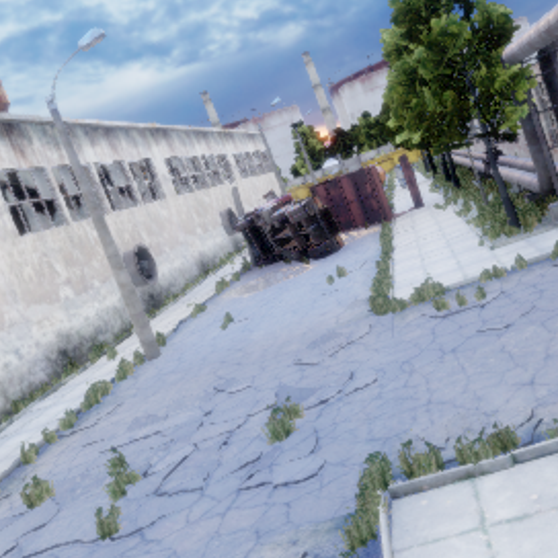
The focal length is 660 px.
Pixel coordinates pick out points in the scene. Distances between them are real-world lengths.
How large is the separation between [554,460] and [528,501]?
2.52ft

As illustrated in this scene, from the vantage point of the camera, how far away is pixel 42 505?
12.3 metres

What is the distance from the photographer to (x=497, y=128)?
20323mm

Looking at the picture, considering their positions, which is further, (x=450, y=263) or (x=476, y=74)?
(x=476, y=74)

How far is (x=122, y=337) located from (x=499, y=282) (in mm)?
17974

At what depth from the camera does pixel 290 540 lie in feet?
26.1

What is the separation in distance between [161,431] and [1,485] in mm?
3641

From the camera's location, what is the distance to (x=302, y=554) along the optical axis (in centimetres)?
737

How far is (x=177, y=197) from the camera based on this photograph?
42.3 meters

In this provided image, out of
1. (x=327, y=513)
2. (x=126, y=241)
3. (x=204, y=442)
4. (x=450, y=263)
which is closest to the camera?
(x=327, y=513)

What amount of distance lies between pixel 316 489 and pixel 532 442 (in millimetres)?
2895

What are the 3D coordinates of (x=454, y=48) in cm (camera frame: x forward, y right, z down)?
(1830, 513, -673)

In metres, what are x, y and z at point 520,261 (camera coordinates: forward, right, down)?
(15.40, 5.86, -0.45)

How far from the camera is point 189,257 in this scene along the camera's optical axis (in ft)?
135

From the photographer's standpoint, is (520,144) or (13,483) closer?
(13,483)

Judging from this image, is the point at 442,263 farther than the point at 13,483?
Yes

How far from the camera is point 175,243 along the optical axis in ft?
130

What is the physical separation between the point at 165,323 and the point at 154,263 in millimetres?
5798

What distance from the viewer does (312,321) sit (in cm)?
1866

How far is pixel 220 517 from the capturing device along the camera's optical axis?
9.24 m

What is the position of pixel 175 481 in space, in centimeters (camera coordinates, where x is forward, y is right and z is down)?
(1116, -164, 326)

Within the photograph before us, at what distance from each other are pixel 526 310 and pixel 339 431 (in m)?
4.57

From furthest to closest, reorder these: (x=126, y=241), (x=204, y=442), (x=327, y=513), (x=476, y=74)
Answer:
(x=126, y=241), (x=476, y=74), (x=204, y=442), (x=327, y=513)
